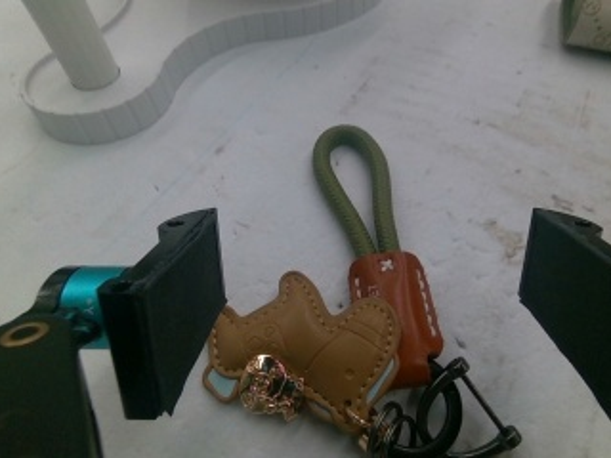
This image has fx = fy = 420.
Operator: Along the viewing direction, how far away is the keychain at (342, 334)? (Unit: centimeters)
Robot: Approximately 11.3 cm.
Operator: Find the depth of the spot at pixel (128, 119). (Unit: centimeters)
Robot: Approximately 17.9 cm.
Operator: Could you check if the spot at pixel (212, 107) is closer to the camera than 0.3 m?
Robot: Yep.
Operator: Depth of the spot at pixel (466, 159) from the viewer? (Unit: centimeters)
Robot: Approximately 16.9 cm.
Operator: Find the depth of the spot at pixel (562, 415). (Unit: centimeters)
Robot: Approximately 11.1 cm.
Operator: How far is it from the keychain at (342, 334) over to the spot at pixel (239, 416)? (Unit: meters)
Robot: Approximately 0.037 m.
